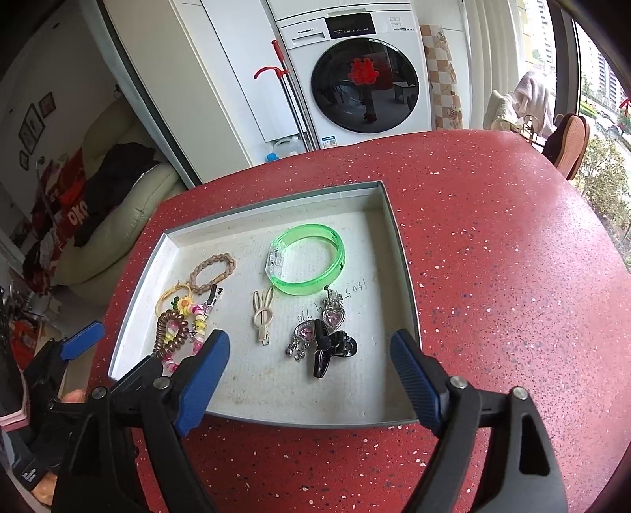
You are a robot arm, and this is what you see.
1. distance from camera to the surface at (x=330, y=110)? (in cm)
Maybe 94.6cm.
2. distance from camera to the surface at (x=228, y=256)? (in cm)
Maybe 25.5cm.
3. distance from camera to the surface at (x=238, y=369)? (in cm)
Maybe 18.3cm.
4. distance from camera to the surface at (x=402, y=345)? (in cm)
Maybe 9.7cm.
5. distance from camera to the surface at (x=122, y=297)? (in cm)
Maybe 30.7cm.
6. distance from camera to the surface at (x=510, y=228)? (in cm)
Maybe 18.4cm.
